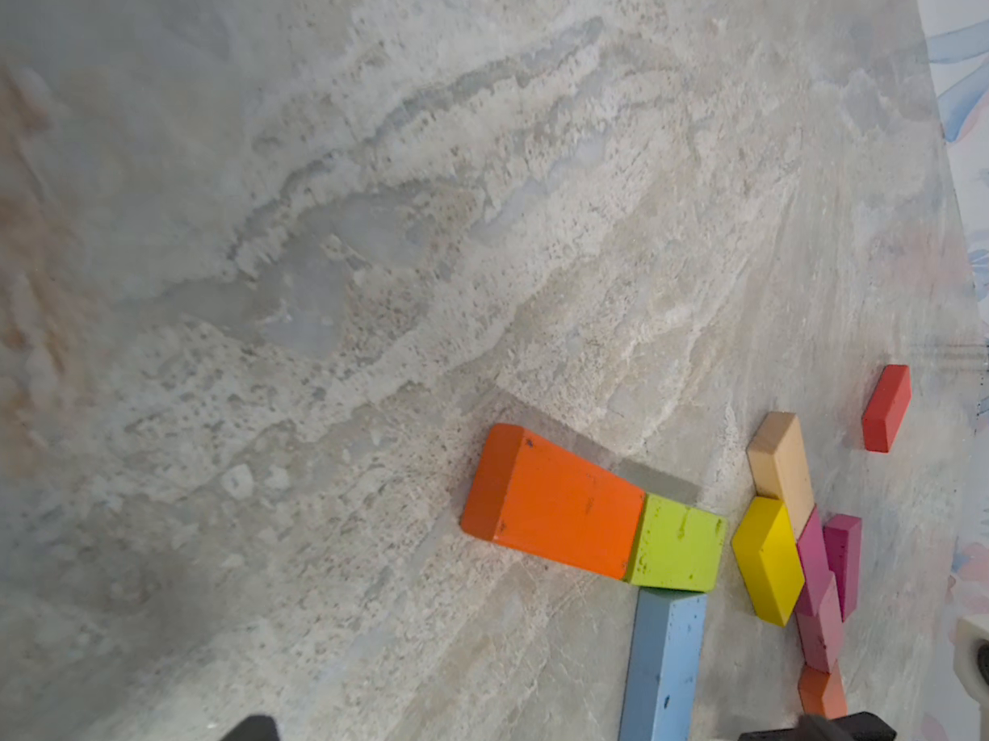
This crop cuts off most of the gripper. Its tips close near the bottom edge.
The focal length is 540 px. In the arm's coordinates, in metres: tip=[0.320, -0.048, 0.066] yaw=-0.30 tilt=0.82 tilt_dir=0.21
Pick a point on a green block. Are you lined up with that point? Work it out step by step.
Green block: at (680, 538)
Where the gripper would land if it went straight down: (389, 629)
Error right in the picture ≈ 0.106 m
Error up in the picture ≈ 0.003 m
Picture right, in the arm's axes = (cos(yaw), sin(yaw)) = (cos(-0.30), sin(-0.30)) = (0.955, -0.296)
Picture up, in the arm's axes = (-sin(yaw), cos(yaw)) = (0.296, 0.955)
Move = error right × picture right + error up × picture up = 0.106 × (0.955, -0.296) + 0.003 × (0.296, 0.955) = (0.102, -0.029) m
Target = tip + move = (0.320, -0.048) + (0.102, -0.029) = (0.422, -0.077) m
Length of the move = √(0.102² + (-0.029)²) = 0.106 m
Lined up (within 0.02 m)? 0.106 ≥ 0.02, so no
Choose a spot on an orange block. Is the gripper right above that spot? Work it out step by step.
Orange block: at (546, 505)
Where the gripper would land if it went straight down: (389, 629)
Error right in the picture ≈ 0.038 m
Error up in the picture ≈ 0.025 m
Picture right, in the arm's axes = (cos(yaw), sin(yaw)) = (cos(-0.30), sin(-0.30)) = (0.955, -0.296)
Picture up, in the arm's axes = (-sin(yaw), cos(yaw)) = (0.296, 0.955)
Move = error right × picture right + error up × picture up = 0.038 × (0.955, -0.296) + 0.025 × (0.296, 0.955) = (0.044, 0.013) m
Target = tip + move = (0.320, -0.048) + (0.044, 0.013) = (0.364, -0.035) m
Length of the move = √(0.044² + 0.013²) = 0.046 m
Lined up (within 0.02 m)? 0.046 ≥ 0.02, so no
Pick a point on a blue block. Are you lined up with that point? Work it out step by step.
Blue block: at (670, 613)
Where the gripper would land if it went straight down: (389, 629)
Error right in the picture ≈ 0.105 m
Error up in the picture ≈ -0.023 m, ignoring height (the point only appears above the landing spot because of the viewpoint)
Picture right, in the arm's axes = (cos(yaw), sin(yaw)) = (cos(-0.30), sin(-0.30)) = (0.955, -0.296)
Picture up, in the arm's axes = (-sin(yaw), cos(yaw)) = (0.296, 0.955)
Move = error right × picture right + error up × picture up = 0.105 × (0.955, -0.296) + (-0.023) × (0.296, 0.955) = (0.093, -0.053) m
Target = tip + move = (0.320, -0.048) + (0.093, -0.053) = (0.413, -0.101) m
Length of the move = √(0.093² + (-0.053)²) = 0.107 m
Lined up (within 0.02 m)? 0.107 ≥ 0.02, so no
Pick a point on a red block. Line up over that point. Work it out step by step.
Red block: at (890, 397)
Where the gripper would land if it went straight down: (389, 629)
Error right in the picture ≈ 0.375 m
Error up in the picture ≈ 0.041 m
Picture right, in the arm's axes = (cos(yaw), sin(yaw)) = (cos(-0.30), sin(-0.30)) = (0.955, -0.296)
Picture up, in the arm's axes = (-sin(yaw), cos(yaw)) = (0.296, 0.955)
Move = error right × picture right + error up × picture up = 0.375 × (0.955, -0.296) + 0.041 × (0.296, 0.955) = (0.370, -0.072) m
Target = tip + move = (0.320, -0.048) + (0.370, -0.072) = (0.690, -0.120) m
Length of the move = √(0.370² + (-0.072)²) = 0.377 m
Lined up to begin with (within 0.02 m)? 0.377 ≥ 0.02, so no
